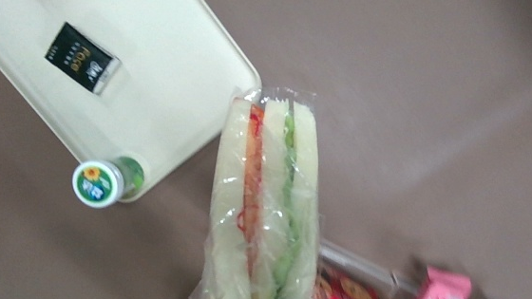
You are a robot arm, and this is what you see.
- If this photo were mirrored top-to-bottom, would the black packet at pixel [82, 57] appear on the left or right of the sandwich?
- left
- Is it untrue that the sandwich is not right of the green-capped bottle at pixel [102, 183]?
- yes
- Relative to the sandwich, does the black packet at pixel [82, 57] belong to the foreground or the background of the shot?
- the background
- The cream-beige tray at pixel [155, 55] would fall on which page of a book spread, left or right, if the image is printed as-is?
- left
